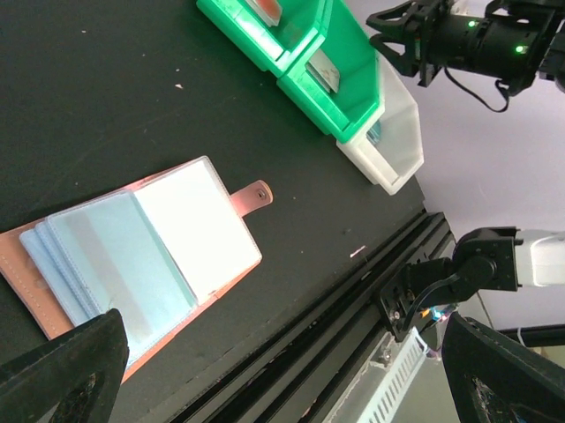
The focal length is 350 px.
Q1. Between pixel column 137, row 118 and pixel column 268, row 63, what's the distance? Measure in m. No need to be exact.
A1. 0.17

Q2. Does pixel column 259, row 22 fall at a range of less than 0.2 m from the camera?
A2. no

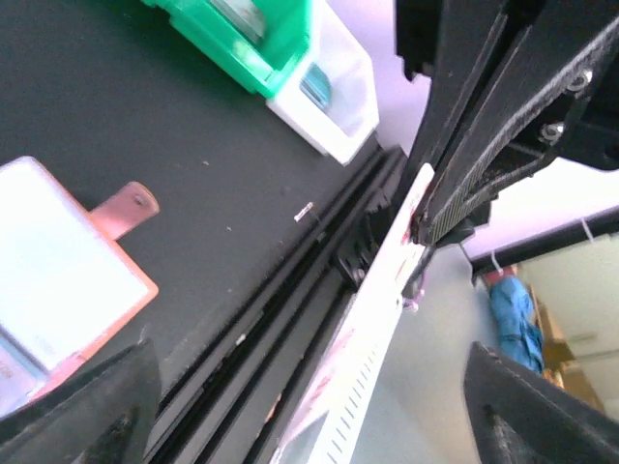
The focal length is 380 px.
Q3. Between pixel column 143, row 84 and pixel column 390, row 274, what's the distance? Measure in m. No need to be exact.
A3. 0.28

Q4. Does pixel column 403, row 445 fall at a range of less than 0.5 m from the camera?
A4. yes

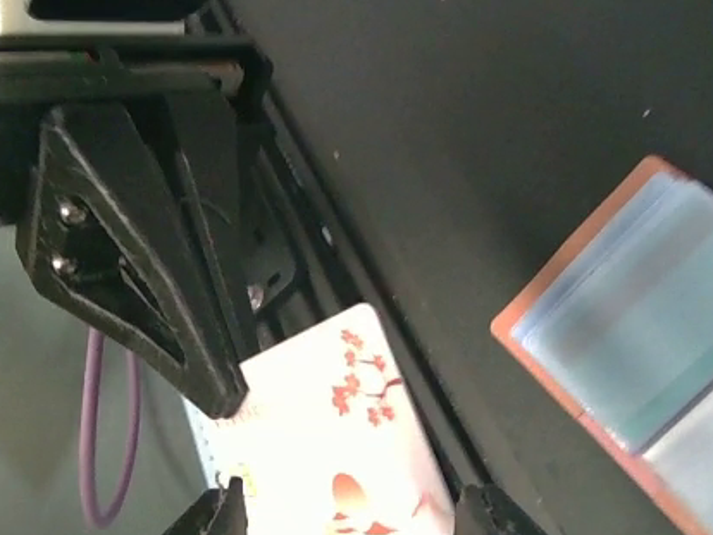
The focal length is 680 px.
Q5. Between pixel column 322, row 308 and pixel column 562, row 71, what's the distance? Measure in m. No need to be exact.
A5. 0.18

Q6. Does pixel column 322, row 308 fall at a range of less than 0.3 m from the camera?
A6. no

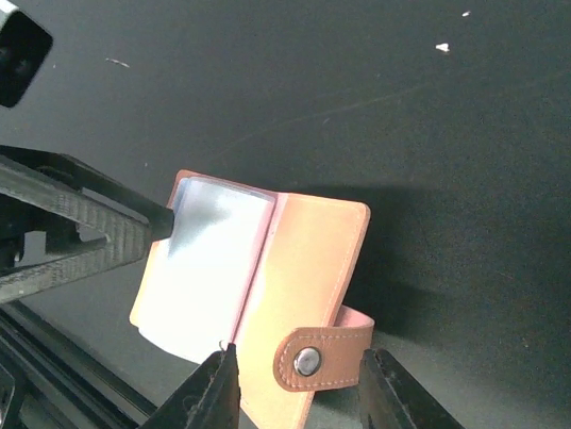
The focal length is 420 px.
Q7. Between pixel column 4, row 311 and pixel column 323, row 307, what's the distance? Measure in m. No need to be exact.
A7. 0.35

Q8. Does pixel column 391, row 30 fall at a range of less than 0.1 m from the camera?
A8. no

